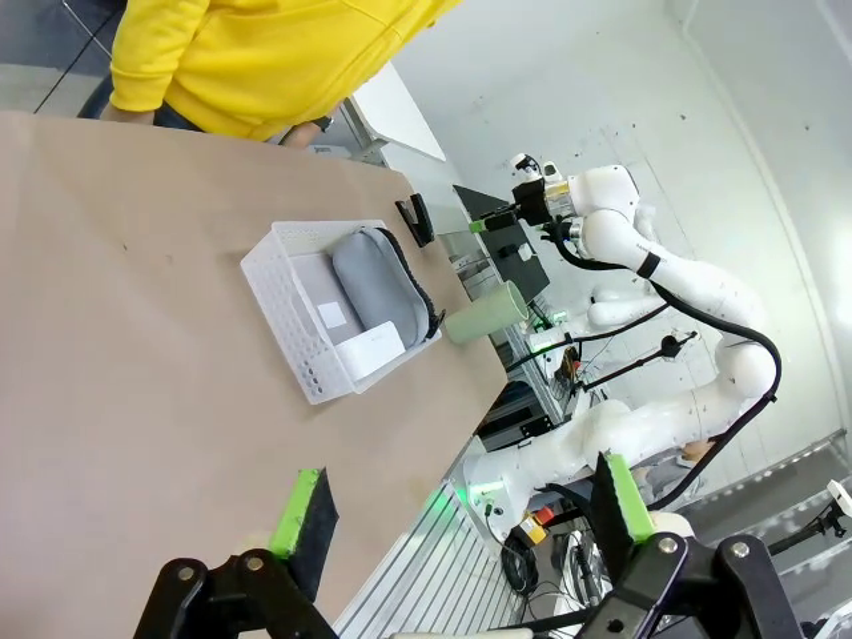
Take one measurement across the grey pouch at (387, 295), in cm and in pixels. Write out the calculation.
Physical size ≈ 18.6 cm
Edges: (350, 236), (418, 344)
Size in pixels = √((418 - 350)² + (344 - 236)²) = 128 px
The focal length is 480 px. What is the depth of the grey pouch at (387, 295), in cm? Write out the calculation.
Distance = focal length · physical size / size in pixels = 480 · 18.6 / 128 = 69.8 cm
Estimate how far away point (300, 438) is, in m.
0.516
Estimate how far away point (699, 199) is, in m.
2.480
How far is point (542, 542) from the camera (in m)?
1.222
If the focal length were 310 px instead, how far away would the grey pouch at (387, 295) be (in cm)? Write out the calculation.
Distance = focal length · physical size / size in pixels = 310 · 18.6 / 128 = 45.0 cm
